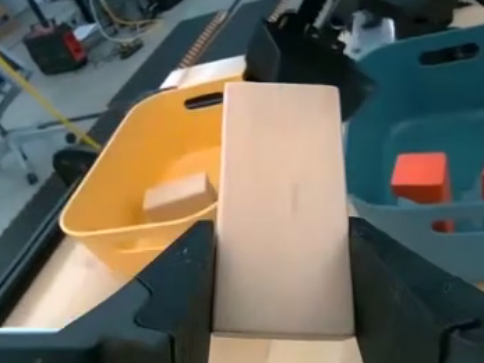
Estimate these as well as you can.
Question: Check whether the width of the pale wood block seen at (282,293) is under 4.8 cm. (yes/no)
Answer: Yes

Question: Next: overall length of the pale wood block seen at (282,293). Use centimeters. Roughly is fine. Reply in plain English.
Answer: The maximum extent of the pale wood block seen at (282,293) is roughly 6 cm.

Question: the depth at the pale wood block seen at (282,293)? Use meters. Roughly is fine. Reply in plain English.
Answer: From where the picture was taken, the pale wood block seen at (282,293) is about 0.09 m away.

